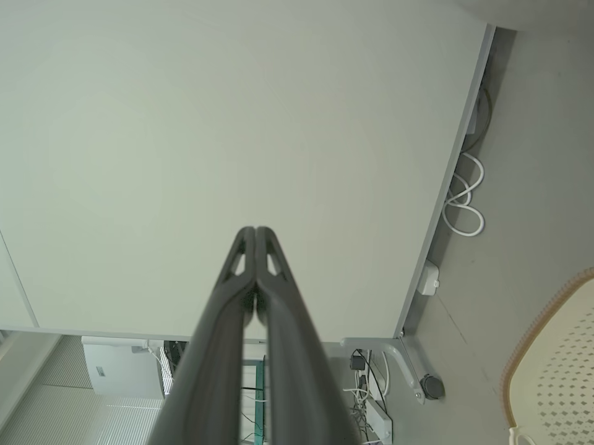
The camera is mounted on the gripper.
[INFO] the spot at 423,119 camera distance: 70.0 cm
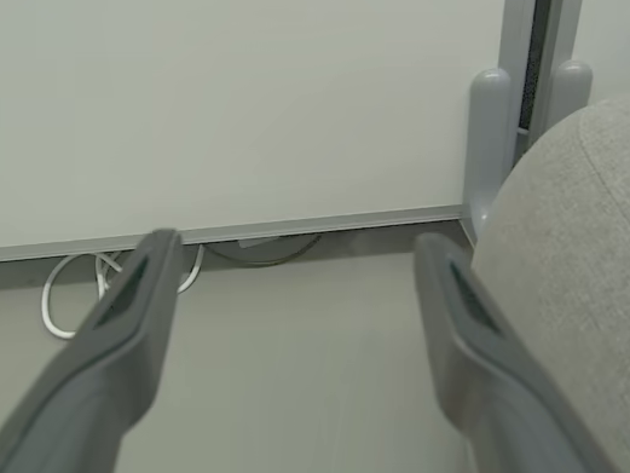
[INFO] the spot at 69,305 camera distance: 71.7 cm
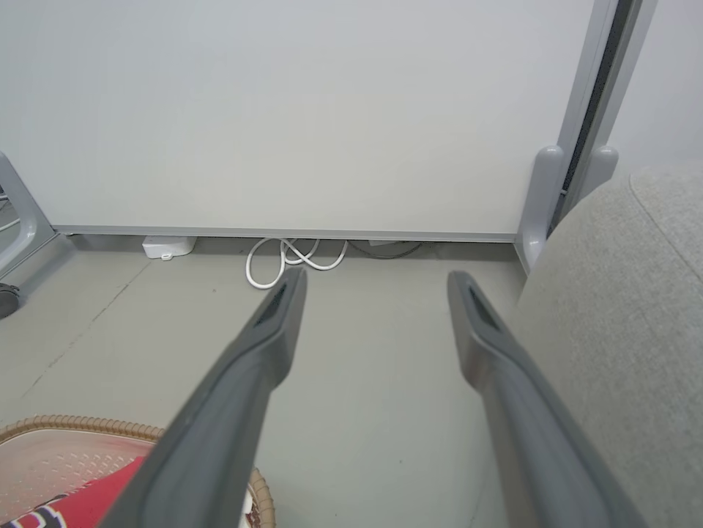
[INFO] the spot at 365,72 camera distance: 48.9 cm
